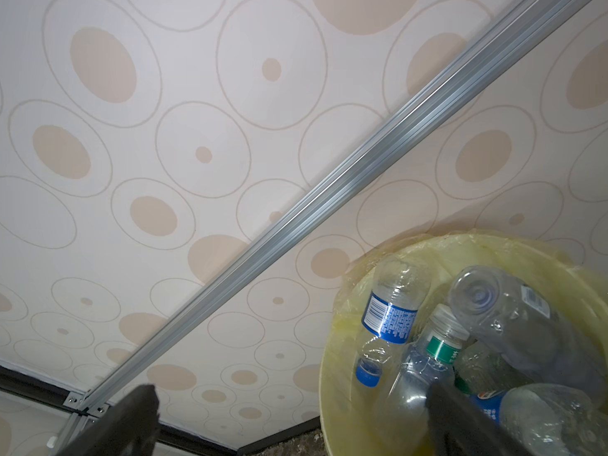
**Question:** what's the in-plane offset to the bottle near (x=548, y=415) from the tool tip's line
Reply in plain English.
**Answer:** The gripper is lined up with the bottle near (x=548, y=415) once it moves 18.5 cm to the right and 10.8 cm down.

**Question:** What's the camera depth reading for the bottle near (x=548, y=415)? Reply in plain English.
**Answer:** Measured from the camera, the bottle near (x=548, y=415) is 19.8 cm away.

